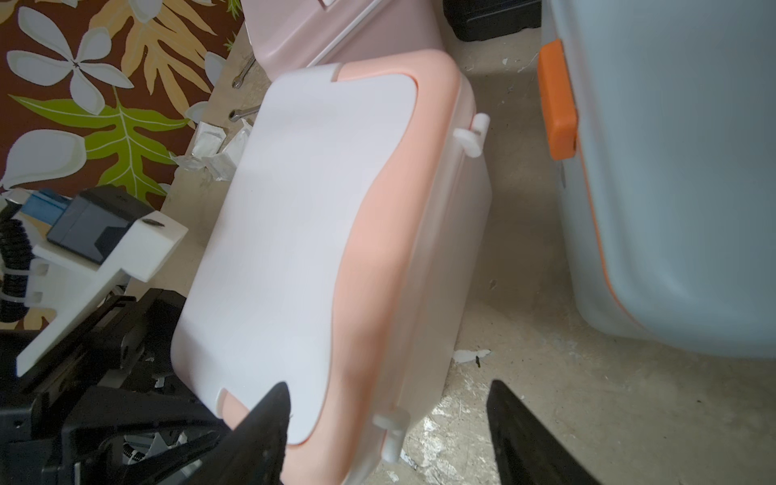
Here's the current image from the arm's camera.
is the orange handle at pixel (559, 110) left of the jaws Nope.
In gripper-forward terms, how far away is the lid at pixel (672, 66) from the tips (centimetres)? 4.3 cm.
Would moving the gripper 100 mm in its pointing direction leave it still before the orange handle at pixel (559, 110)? Nope.
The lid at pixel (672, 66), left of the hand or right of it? Right.
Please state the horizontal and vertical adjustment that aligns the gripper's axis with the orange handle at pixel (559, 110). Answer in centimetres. Right 7.6 cm, then up 8.3 cm.
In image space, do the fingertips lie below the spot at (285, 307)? Yep.
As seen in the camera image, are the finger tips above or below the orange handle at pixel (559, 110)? Below.
